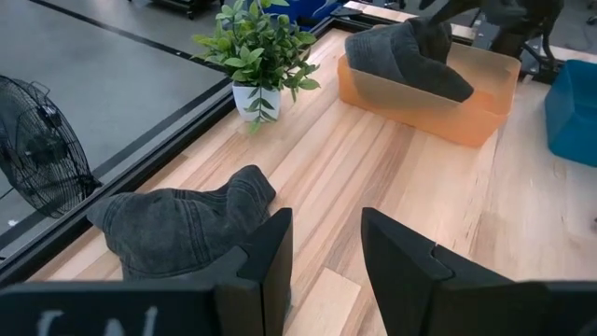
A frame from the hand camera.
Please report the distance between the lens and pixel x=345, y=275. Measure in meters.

Approx. 0.311 meters

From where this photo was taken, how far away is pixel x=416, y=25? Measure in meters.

Approx. 0.434 meters

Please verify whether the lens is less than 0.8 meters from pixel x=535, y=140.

Yes

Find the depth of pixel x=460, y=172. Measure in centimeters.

Approx. 41.1 centimeters

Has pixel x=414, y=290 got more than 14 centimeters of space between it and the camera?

No

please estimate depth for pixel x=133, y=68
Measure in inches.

Approx. 86.9 inches

